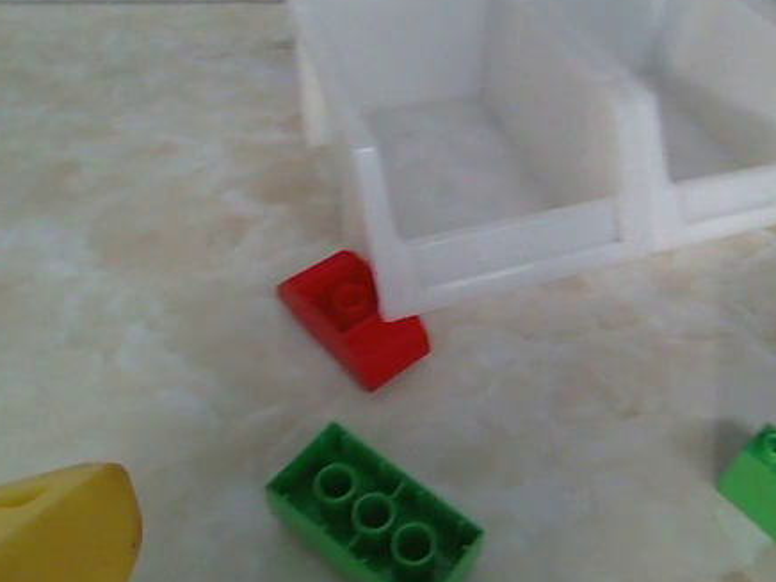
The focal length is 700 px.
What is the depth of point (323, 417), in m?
0.263
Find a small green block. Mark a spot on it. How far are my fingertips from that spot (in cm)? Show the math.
Where the fingertips would meet: pixel (485, 505), depth ≈ 9.4 cm
Small green block: pixel (371, 520), depth ≈ 22.1 cm
Forward = object depth - fingertip depth = 22.1 - 9.4 = 12.7 cm
Right of the fingertips ≈ -3.5 cm
Down from the fingertips ≈ 5.1 cm
Distance = √(forward² + right² + down²) = √(12.7² + (-3.5)² + 5.1²) = 14.1 cm
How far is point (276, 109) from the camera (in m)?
0.400
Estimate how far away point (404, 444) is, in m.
0.258
